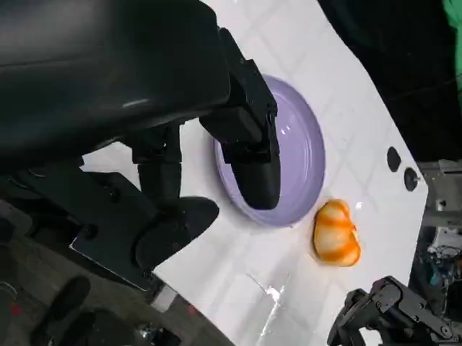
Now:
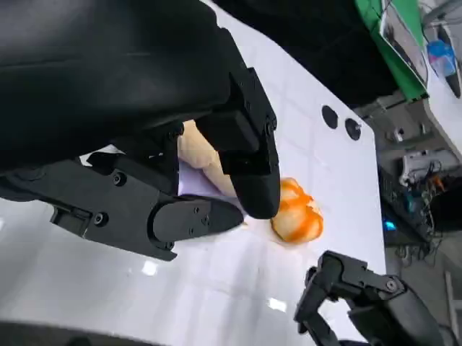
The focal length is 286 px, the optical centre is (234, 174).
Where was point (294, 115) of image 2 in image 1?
[362, 146]
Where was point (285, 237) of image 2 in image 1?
[321, 254]
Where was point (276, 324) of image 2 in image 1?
[288, 332]
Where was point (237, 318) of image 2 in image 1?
[257, 311]
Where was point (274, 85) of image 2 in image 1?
[354, 111]
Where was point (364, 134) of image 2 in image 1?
[419, 188]
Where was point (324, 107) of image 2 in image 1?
[391, 148]
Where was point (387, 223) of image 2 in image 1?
hidden
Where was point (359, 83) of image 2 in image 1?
[427, 138]
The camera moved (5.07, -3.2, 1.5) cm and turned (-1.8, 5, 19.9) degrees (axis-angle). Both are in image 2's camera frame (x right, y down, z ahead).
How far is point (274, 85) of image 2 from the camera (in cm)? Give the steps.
Same point in image 1: (354, 111)
Lens distortion: small
With the camera's turn undone = (354, 111) rotated by (1.8, -5, -19.9) degrees = (298, 71)
Disparity in x = 298 - 274 = 24 px
Pixels from centre = 298 - 234 = 64 px
Depth = (focal length * move right - pixels from centre * move ahead) / disparity = (286 * 5.07 - 64 * 1.5) / 24 = (1450.02 - 96) / 24 = 1354.02 / 24 = 56.4 cm
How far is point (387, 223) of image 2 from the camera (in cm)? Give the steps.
Same point in image 1: hidden, so can't triangulate
Depth by eye ~ 130.4 cm
